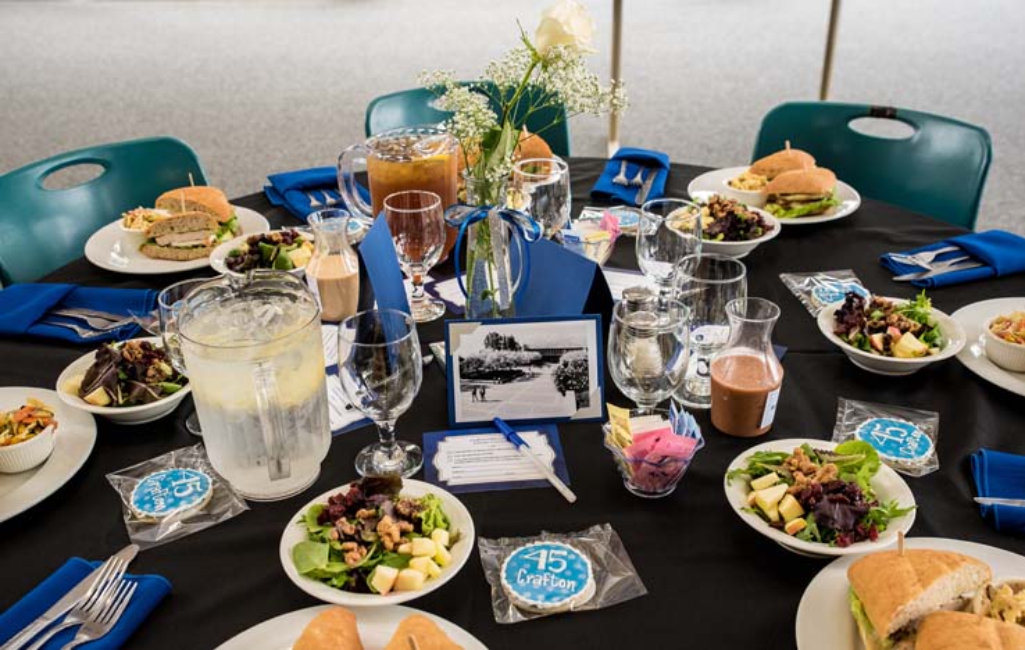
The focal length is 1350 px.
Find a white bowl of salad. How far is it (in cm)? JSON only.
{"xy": [820, 496], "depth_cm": 118.9}
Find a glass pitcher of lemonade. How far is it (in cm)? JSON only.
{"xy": [259, 379], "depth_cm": 115.8}
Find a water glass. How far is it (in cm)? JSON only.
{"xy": [382, 384], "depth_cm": 125.1}
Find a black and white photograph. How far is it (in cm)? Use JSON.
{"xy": [524, 370], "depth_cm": 136.5}
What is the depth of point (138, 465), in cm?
132.2
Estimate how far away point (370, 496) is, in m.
1.195
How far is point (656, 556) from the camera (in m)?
1.201
